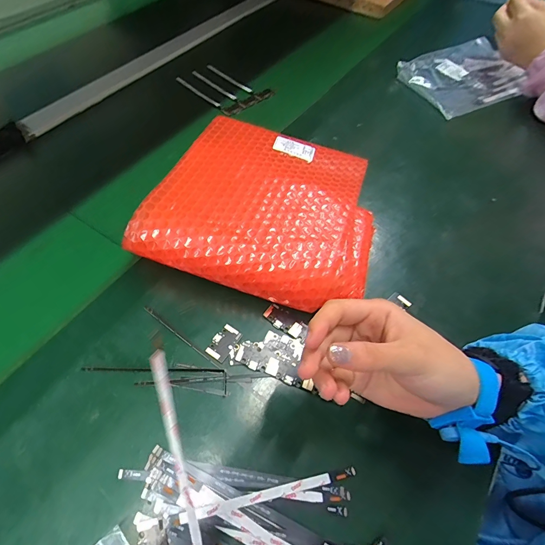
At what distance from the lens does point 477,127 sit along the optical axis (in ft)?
1.866

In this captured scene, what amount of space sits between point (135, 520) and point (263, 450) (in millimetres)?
112

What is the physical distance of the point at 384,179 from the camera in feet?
1.629

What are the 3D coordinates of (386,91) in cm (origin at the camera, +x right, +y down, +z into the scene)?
(18.5, -30.1, 59.9)

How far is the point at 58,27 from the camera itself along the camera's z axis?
71.1cm

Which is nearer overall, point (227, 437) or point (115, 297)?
point (227, 437)

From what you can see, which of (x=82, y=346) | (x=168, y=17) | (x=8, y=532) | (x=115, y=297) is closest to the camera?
(x=8, y=532)

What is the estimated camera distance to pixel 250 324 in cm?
33.3

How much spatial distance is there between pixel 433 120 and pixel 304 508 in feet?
1.925

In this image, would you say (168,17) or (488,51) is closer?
(488,51)

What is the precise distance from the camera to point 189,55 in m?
0.631

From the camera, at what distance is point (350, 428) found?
0.947 ft

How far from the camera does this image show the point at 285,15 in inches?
30.29

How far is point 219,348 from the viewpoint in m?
0.310

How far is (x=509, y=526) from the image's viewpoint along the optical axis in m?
0.351

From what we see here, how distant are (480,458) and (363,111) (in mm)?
502

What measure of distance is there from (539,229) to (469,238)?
0.079 meters

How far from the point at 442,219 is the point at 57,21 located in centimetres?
88.4

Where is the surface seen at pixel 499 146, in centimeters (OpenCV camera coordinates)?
(33.5, -18.6, 55.0)

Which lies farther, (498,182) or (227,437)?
(498,182)

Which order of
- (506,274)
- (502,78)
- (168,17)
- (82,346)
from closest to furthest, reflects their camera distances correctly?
(82,346), (506,274), (502,78), (168,17)

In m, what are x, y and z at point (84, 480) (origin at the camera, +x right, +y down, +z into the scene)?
(-0.150, 0.166, 0.227)

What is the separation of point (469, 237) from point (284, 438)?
1.126 ft
